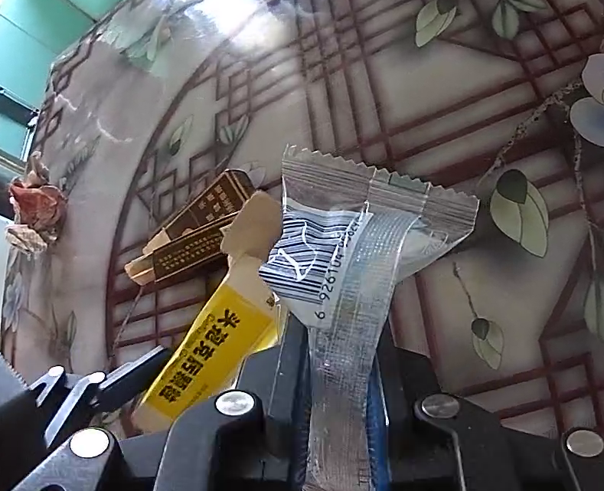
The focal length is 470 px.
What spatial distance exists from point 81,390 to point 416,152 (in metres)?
0.215

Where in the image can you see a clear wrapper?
[353,270]

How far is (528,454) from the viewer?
7.4cm

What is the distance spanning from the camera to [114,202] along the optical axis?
0.384 m

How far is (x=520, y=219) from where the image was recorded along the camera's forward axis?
19.7 centimetres

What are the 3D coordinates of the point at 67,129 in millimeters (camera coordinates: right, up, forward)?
(-280, 130, 500)

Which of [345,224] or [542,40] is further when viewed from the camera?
[542,40]

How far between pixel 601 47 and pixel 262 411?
23.1 cm

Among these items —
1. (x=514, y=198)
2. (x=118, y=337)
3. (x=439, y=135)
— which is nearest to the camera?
(x=514, y=198)

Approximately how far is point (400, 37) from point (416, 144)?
0.079 m

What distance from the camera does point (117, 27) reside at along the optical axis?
523 millimetres

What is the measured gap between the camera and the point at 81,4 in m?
2.392

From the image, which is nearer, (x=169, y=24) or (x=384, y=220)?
(x=384, y=220)

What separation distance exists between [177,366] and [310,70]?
0.667 feet

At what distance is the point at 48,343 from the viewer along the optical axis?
0.385m

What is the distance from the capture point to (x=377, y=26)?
0.278 metres

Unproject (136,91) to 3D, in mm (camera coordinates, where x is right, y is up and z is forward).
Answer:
(-165, 147, 428)

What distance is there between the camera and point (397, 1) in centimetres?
27.5
